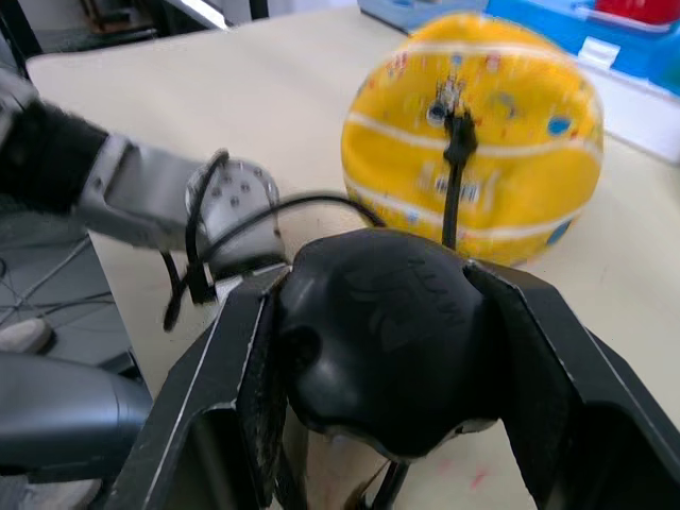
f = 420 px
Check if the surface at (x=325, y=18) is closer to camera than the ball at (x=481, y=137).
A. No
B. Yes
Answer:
A
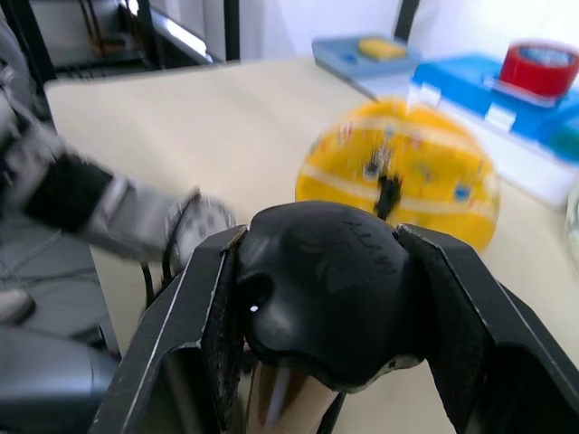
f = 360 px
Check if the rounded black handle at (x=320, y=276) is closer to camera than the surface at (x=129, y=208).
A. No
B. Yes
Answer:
B
